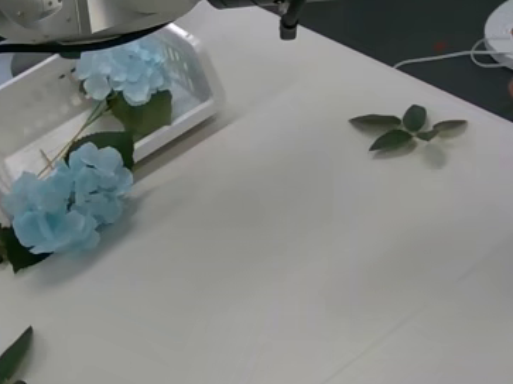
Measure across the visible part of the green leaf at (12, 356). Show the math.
Real size ≈ 6.3 cm
Edges: (0, 375), (31, 328)
Size in pixels = √((31 - 0)² + (375 - 328)²) = 56 px
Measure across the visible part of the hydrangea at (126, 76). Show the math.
Real size ≈ 11.9 cm
Edges: (84, 85), (165, 68)
Size in pixels = √((165 - 84)² + (85 - 68)²) = 83 px
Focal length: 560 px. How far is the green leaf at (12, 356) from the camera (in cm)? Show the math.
Depth = focal length × real size / size in pixels = 560 × 6.3 / 56 = 63.0 cm
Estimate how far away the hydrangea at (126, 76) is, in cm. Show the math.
Depth = focal length × real size / size in pixels = 560 × 11.9 / 83 = 80.3 cm
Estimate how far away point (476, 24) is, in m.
2.125
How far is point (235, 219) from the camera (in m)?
0.702
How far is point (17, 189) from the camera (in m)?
0.688
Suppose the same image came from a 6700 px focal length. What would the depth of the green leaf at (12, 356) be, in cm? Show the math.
Depth = focal length × real size / size in pixels = 6700 × 6.3 / 56 = 753.8 cm
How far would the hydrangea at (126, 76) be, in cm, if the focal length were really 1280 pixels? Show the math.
Depth = focal length × real size / size in pixels = 1280 × 11.9 / 83 = 183.5 cm
